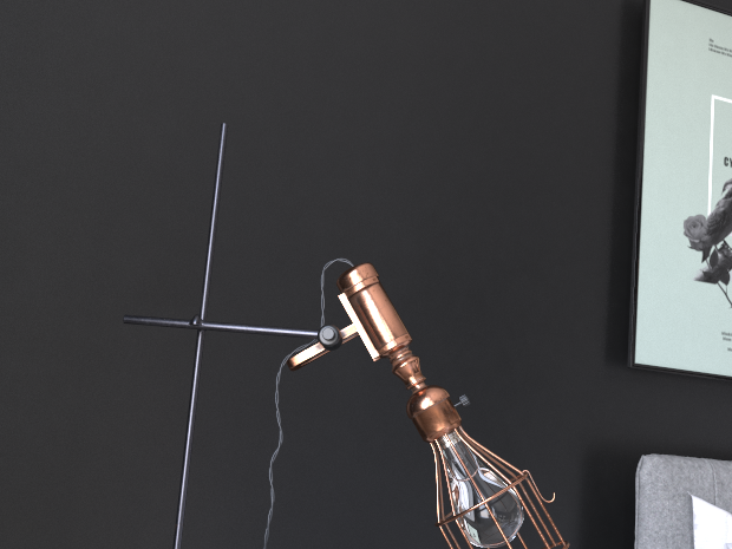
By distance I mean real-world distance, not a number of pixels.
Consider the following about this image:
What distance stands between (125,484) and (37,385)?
0.93ft

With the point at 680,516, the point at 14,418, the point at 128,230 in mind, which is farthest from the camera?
the point at 680,516

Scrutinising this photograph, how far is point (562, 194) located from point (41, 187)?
1342mm

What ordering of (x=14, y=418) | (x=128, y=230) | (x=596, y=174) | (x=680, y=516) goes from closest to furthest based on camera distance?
1. (x=14, y=418)
2. (x=128, y=230)
3. (x=680, y=516)
4. (x=596, y=174)

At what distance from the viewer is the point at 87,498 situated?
2197mm

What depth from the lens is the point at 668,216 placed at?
287cm

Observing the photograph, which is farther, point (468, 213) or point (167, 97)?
point (468, 213)

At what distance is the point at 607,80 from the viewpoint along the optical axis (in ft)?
9.52

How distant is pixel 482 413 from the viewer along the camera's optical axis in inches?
103

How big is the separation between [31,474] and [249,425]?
0.48 meters

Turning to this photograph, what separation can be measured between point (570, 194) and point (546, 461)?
2.33ft

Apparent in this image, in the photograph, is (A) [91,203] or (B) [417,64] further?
(B) [417,64]

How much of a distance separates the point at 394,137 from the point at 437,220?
0.23 metres

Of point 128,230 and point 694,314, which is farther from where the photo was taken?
point 694,314

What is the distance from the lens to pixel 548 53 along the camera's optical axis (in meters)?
2.83

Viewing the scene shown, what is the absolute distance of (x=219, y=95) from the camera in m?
2.42

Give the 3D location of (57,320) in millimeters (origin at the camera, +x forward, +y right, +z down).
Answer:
(2214, -654, 97)

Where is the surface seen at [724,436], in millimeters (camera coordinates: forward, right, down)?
(2932, 1002, 452)

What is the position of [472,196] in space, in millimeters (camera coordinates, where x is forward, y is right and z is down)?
(2678, 273, -199)

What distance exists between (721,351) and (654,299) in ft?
0.87

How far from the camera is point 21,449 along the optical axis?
2.15 m

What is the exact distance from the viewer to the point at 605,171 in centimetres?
286

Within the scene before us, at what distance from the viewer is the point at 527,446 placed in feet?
8.73
